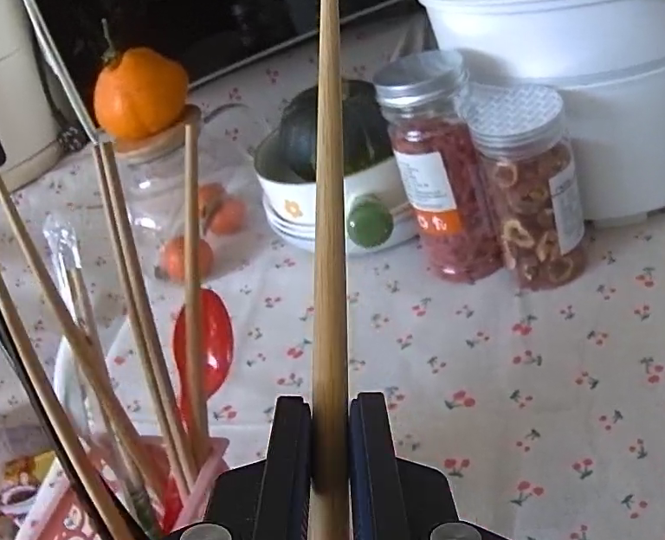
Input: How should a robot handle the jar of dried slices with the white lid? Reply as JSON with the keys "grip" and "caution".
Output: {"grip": "hold it around the body with gentle, even pressure", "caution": "keep it upright and avoid bumping the jar beside it"}
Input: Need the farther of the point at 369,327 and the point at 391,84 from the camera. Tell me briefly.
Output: My answer is the point at 369,327.
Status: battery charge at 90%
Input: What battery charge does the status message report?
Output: The battery charge is reported as 90%.
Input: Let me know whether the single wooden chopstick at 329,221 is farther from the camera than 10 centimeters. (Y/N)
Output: Y
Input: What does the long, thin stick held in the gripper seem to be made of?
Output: It seems to be made of wood or bamboo.
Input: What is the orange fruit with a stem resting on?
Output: It is resting on the lid of a clear jar.
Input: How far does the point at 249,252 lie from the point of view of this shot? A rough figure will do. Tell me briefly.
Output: Maybe 55 centimeters.
